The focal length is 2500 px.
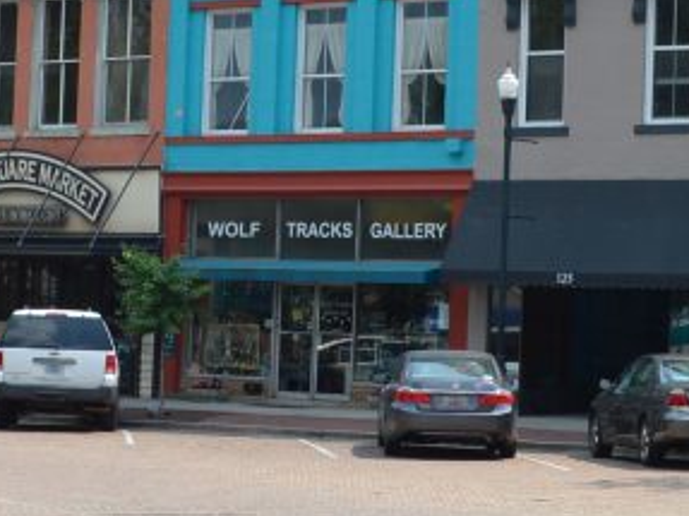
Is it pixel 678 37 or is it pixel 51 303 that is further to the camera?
pixel 51 303

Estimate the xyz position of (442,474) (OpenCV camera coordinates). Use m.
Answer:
(1.10, 2.42, 28.40)

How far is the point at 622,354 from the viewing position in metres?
40.4

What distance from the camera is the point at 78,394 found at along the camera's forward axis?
114 ft

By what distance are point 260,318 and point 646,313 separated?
6.84 metres

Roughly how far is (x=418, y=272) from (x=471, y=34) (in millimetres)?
3901

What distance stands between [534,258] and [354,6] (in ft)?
19.8

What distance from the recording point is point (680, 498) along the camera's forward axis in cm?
2527

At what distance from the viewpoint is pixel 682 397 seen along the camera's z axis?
29.7 m

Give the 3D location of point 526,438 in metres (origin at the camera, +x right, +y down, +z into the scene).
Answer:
(2.54, 2.51, 35.37)

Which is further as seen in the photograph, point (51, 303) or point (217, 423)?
point (51, 303)

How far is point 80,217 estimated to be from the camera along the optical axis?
145 feet

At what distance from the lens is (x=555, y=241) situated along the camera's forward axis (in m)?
37.8

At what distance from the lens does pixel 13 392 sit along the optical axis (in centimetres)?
3464

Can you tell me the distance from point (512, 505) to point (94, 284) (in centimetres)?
2278

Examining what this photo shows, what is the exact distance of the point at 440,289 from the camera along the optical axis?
40165mm

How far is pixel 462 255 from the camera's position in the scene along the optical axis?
38.6m

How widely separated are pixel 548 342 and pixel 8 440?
428 inches

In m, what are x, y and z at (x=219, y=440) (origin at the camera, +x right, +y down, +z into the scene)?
(-1.72, 2.50, 34.43)

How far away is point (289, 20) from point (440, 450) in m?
11.4
